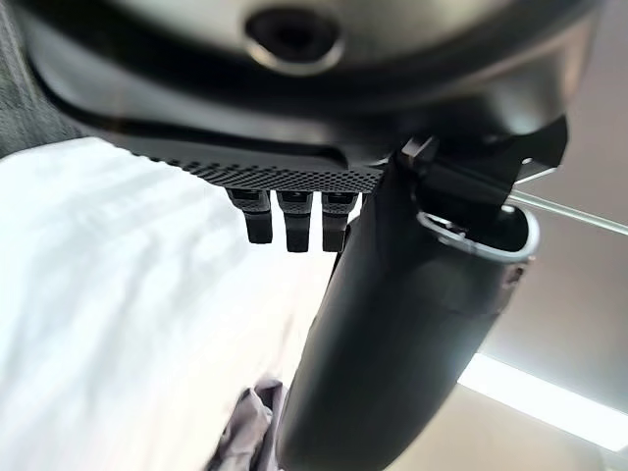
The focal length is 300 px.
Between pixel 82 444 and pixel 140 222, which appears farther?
pixel 140 222

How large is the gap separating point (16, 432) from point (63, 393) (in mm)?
28

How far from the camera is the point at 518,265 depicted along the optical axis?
0.178 ft

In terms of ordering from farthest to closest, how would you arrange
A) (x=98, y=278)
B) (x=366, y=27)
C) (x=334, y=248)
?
(x=98, y=278)
(x=334, y=248)
(x=366, y=27)

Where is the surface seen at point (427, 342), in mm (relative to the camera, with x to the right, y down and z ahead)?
(20, 19, 60)

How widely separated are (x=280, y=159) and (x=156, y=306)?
234mm

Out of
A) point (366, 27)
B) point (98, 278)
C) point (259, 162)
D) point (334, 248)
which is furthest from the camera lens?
point (98, 278)

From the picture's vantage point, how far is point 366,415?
0.227 feet

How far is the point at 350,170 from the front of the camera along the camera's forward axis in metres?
0.079

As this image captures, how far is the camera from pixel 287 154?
0.065 m

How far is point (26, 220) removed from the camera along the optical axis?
0.820ft

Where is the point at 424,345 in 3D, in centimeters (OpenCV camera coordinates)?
(1.9, 2.0, 6.0)

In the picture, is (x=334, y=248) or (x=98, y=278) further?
(x=98, y=278)

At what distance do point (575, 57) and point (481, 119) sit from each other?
0.045 ft

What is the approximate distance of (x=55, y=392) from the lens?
0.620ft

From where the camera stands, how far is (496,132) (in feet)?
0.178

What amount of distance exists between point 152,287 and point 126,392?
0.082 metres

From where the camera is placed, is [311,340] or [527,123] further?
[311,340]

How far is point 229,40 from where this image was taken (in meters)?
0.041

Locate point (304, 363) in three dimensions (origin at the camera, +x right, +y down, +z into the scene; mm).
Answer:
(-6, 30, 76)

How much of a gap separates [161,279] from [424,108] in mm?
275

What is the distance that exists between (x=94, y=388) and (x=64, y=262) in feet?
0.358

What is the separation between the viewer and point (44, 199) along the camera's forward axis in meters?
0.270
